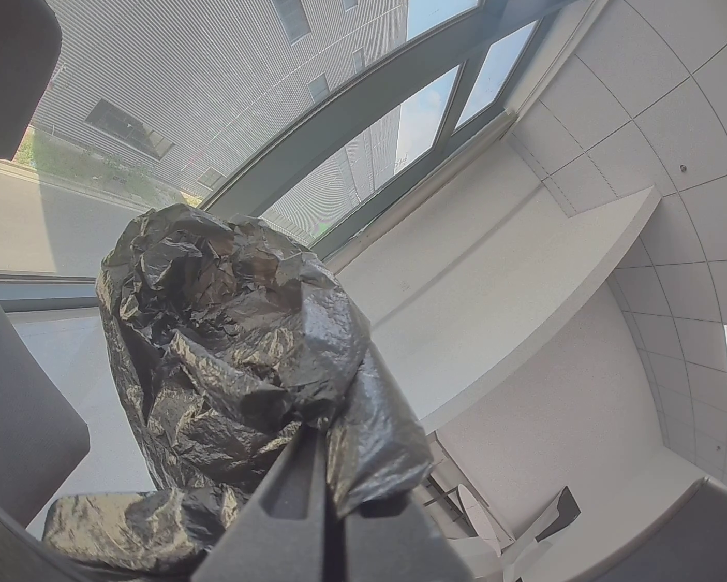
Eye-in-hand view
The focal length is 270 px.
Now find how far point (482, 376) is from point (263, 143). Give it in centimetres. 153.3
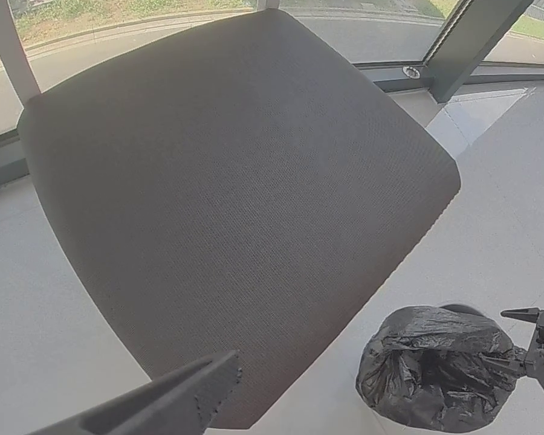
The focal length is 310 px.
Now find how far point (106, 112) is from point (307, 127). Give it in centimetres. 20.5
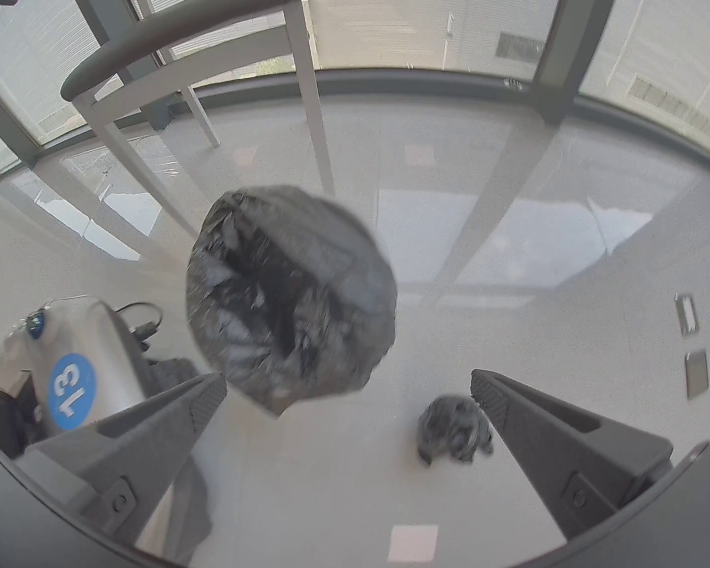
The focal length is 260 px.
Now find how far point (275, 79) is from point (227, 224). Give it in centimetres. 79.5
